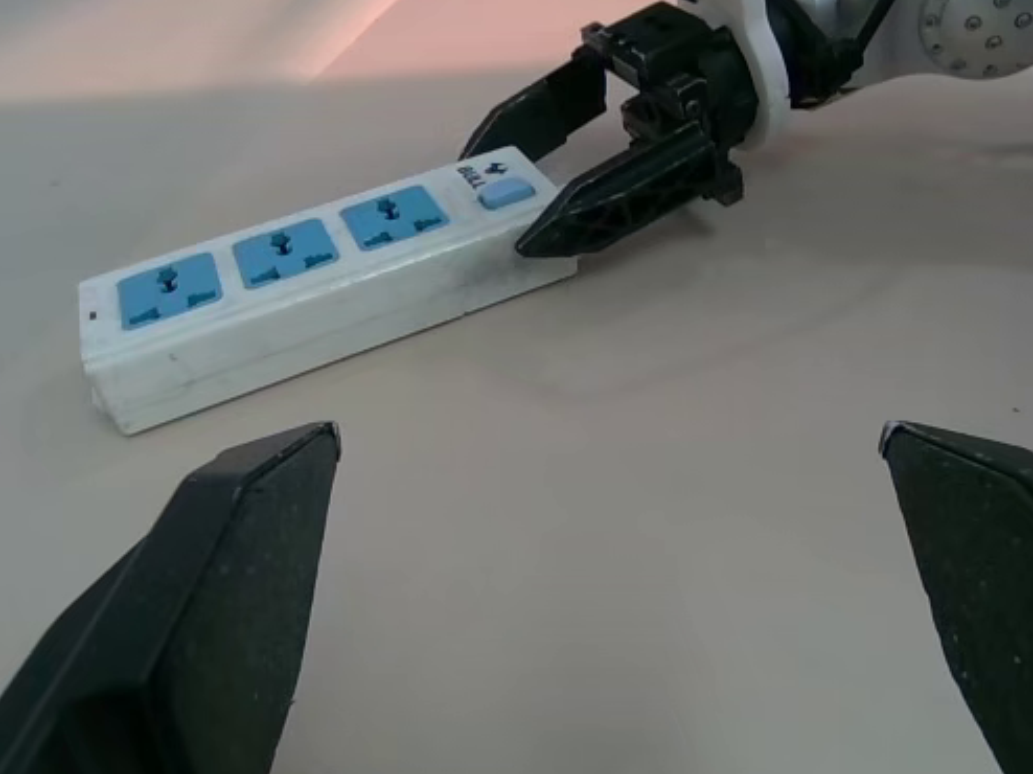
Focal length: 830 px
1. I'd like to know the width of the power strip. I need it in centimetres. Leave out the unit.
5.8
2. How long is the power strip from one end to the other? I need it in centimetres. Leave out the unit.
16.2
